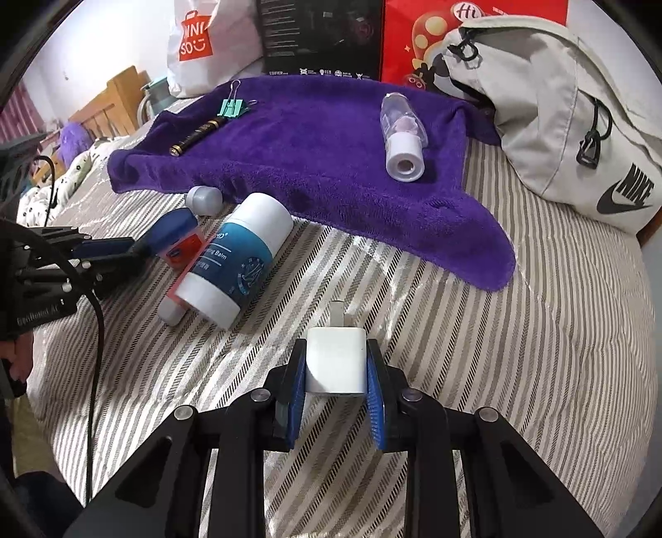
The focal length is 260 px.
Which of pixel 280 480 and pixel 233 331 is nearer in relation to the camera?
pixel 280 480

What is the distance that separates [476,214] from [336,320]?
91 millimetres

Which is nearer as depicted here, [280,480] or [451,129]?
[280,480]

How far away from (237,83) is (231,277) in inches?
11.61

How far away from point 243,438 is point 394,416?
0.149ft

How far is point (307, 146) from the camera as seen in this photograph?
0.21 m

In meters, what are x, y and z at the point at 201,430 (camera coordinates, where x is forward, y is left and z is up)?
(0.063, 0.043, -0.048)

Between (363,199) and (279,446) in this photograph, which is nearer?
(279,446)

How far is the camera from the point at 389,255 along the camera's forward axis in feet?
0.50

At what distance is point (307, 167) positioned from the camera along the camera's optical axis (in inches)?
7.59

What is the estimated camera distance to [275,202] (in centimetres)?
13.8

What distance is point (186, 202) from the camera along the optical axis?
165 millimetres

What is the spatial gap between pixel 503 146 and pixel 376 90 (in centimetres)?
15.5

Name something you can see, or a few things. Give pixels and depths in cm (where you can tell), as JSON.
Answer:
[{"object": "grey backpack", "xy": [559, 116]}, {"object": "white plug adapter", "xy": [336, 364], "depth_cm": 10.0}]

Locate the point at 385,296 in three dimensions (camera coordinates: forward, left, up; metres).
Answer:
(0.141, -0.028, -0.008)

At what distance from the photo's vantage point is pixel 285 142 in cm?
21.5

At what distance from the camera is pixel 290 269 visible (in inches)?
5.98

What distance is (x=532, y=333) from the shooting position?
124 mm
